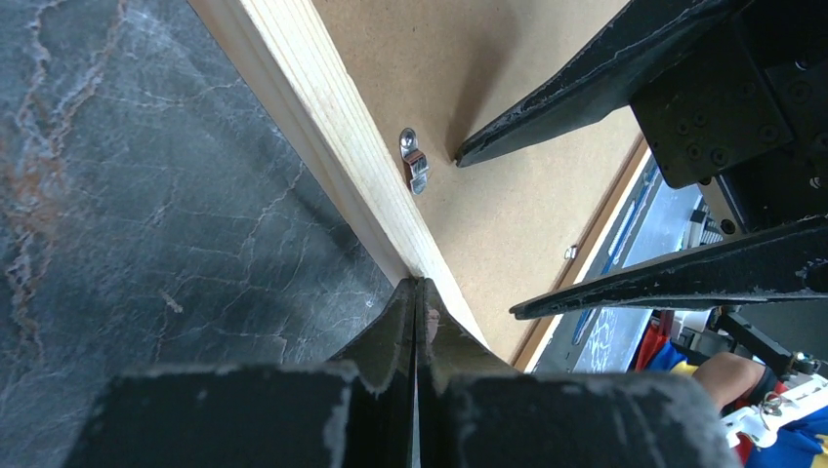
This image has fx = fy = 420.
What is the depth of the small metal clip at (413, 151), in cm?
14.9
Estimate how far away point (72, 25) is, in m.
0.075
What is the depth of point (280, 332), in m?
0.133
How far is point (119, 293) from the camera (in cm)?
9.4
